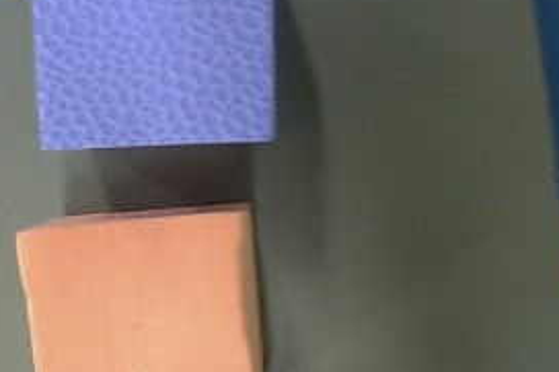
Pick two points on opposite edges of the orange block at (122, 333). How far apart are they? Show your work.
Actual size ≈ 5.8 cm
Edges: (32, 342), (257, 320)
Size in the image = sqrt((257 - 32)^2 + (342 - 320)^2) = 226 px
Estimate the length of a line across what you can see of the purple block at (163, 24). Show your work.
Actual size ≈ 5.9 cm
Edges: (32, 29), (273, 20)
Size in the image = sqrt((273 - 32)^2 + (29 - 20)^2) = 241 px
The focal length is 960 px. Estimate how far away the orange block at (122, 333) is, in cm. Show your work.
Distance = focal length * actual size / size in the image = 960 * 5.8 / 226 = 24.6 cm
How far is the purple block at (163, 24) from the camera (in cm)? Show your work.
Distance = focal length * actual size / size in the image = 960 * 5.9 / 241 = 23.5 cm
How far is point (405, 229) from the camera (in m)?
0.308
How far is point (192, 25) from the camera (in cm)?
23.9
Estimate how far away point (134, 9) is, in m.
0.238
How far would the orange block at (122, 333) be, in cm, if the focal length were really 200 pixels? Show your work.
Distance = focal length * actual size / size in the image = 200 * 5.8 / 226 = 5.1 cm
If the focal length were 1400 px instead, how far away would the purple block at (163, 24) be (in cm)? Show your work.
Distance = focal length * actual size / size in the image = 1400 * 5.9 / 241 = 34.3 cm
